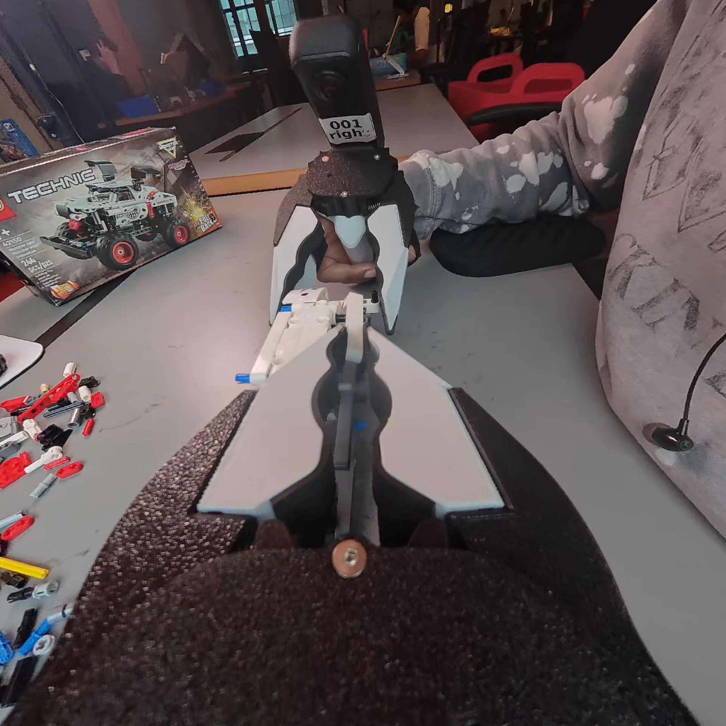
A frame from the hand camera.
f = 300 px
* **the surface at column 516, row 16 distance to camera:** 159.9 inches
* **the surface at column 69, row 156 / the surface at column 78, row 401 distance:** 12.3 inches
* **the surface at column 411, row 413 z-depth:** 3.5 inches
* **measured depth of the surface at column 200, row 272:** 16.8 inches
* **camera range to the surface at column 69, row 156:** 14.4 inches
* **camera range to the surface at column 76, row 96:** 90.6 inches
